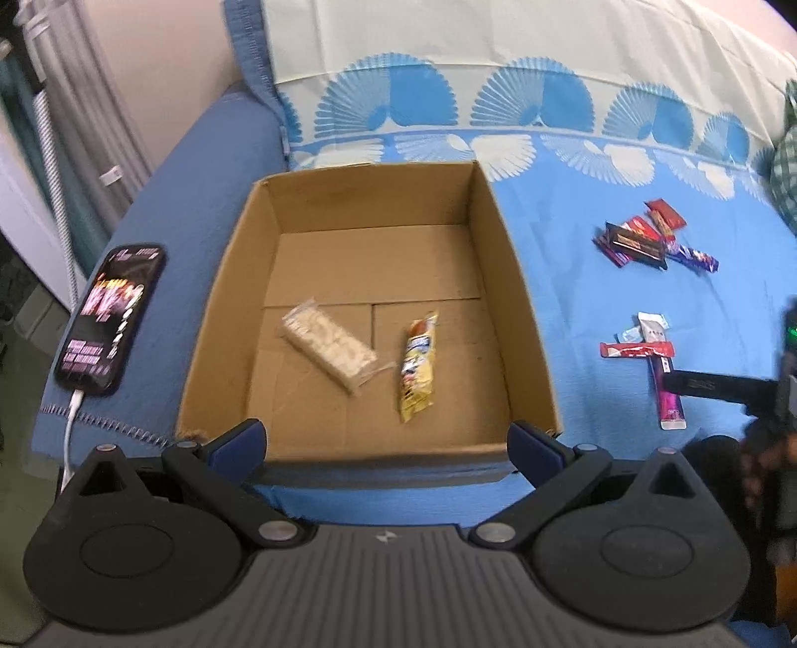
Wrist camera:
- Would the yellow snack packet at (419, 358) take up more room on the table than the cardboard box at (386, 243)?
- No.
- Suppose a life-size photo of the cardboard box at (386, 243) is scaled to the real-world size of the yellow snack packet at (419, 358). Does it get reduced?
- Yes.
